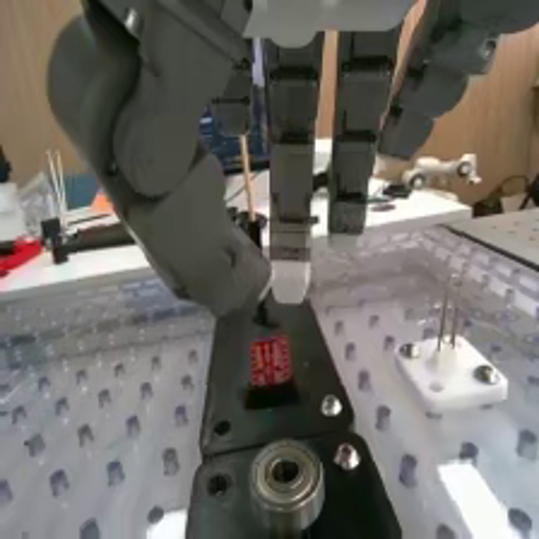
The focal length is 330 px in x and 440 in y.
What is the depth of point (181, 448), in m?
0.153
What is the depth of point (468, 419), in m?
0.144
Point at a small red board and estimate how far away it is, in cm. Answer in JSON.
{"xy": [270, 357], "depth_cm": 16.0}
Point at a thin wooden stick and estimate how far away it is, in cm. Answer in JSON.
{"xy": [246, 162], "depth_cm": 27.5}
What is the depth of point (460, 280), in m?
0.258
